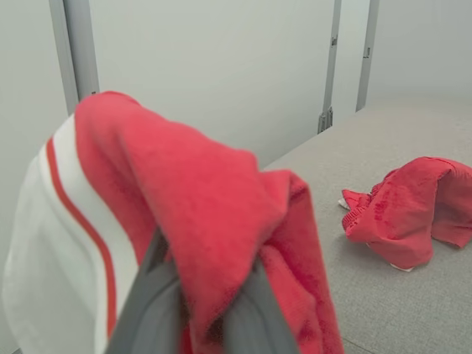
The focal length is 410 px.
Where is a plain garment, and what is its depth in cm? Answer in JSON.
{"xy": [419, 212], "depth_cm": 47.4}
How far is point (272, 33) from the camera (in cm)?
118.9
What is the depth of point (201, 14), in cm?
93.3
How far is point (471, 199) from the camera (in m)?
0.497
